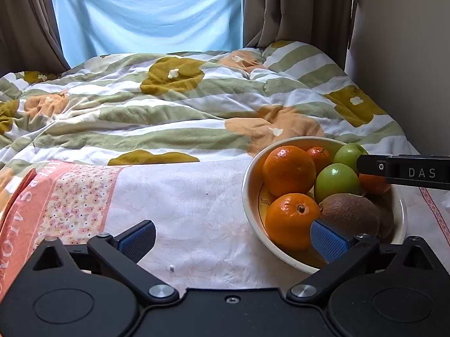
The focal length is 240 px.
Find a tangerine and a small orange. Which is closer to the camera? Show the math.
Tangerine: pixel (321, 157), depth ≈ 29.5 cm
Small orange: pixel (291, 214), depth ≈ 21.6 cm
Depths: 21.6 < 29.5
Answer: small orange
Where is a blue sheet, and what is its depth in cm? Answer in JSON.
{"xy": [176, 4], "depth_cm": 114.5}
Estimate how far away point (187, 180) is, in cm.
31.3
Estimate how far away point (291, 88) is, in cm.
79.8
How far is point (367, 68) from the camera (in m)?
1.064
